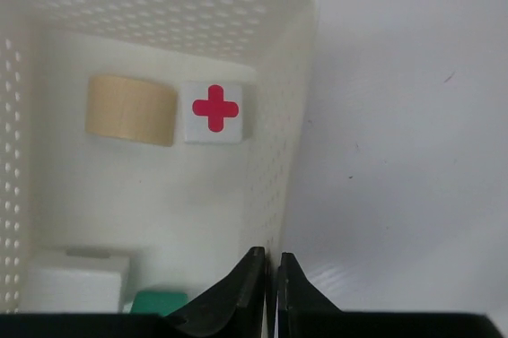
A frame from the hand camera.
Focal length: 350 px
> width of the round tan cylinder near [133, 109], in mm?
Roughly 30 mm
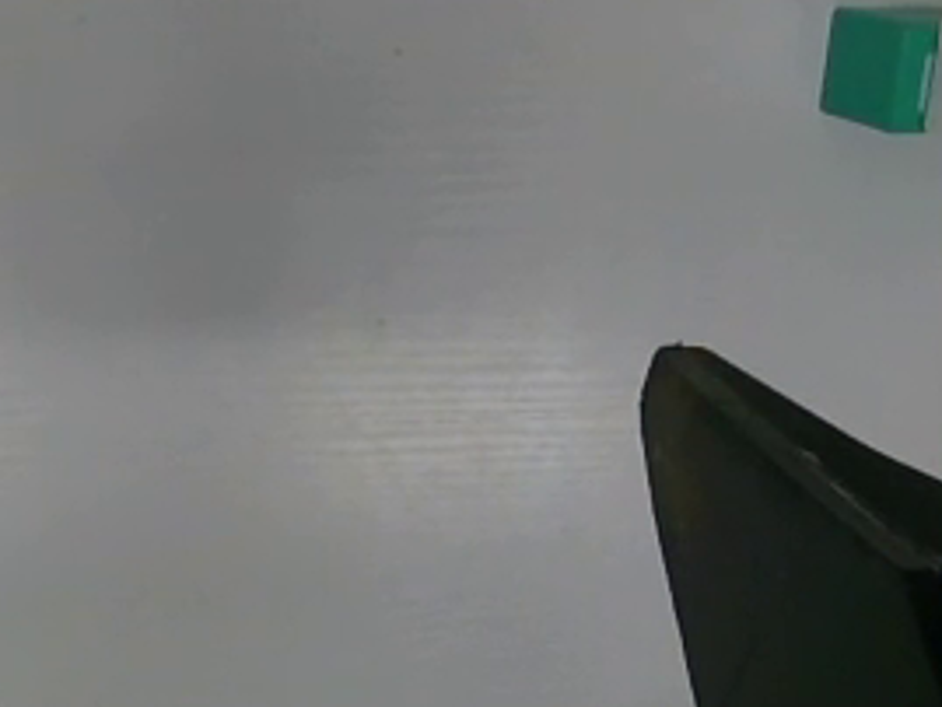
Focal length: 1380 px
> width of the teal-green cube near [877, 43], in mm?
Roughly 29 mm
